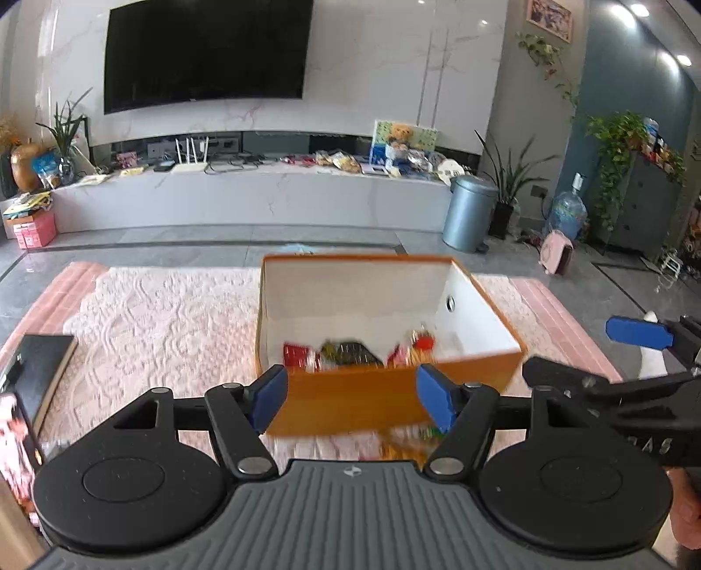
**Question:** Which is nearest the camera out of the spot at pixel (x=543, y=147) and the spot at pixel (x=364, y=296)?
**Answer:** the spot at pixel (x=364, y=296)

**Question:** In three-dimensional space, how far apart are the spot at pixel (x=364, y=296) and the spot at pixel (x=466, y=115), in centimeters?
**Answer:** 181.7 centimeters

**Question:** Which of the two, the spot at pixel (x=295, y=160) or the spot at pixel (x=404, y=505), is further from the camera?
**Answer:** the spot at pixel (x=295, y=160)

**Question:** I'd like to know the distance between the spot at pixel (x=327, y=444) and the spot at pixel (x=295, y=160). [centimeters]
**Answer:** 175.4 centimeters

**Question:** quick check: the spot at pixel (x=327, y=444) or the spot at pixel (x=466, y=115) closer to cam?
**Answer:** the spot at pixel (x=327, y=444)

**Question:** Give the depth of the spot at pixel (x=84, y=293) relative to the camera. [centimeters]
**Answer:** 47.7 centimeters

